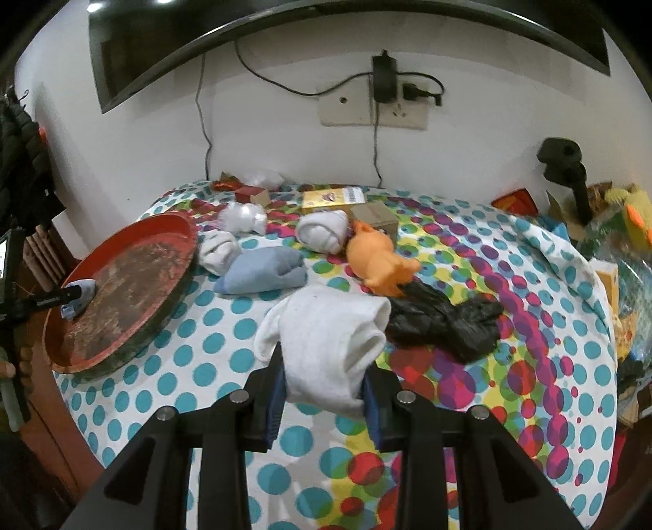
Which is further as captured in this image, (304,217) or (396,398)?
(304,217)

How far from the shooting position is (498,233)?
29.3 cm

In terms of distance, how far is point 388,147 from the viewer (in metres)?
0.353

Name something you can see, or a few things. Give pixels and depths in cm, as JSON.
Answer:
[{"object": "white sock roll", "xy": [326, 342], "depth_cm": 9.5}]

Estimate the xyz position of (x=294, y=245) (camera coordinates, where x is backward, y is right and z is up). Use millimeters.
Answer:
(-314, -34, 46)

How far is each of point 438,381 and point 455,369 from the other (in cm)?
1.9

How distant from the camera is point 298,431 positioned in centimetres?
15.8

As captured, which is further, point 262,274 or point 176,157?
point 176,157

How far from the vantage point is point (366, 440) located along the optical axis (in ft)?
0.487

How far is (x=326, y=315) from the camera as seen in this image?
4.12 inches

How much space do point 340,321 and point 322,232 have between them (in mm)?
183

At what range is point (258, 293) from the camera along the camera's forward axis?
26.2cm

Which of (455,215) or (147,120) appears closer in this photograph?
(455,215)

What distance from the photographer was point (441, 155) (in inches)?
12.95

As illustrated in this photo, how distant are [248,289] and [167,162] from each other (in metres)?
0.519

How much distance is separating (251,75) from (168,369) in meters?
0.461

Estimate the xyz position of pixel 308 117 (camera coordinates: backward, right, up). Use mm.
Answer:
(-354, -22, 275)

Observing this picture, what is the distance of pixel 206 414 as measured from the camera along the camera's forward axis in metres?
0.070
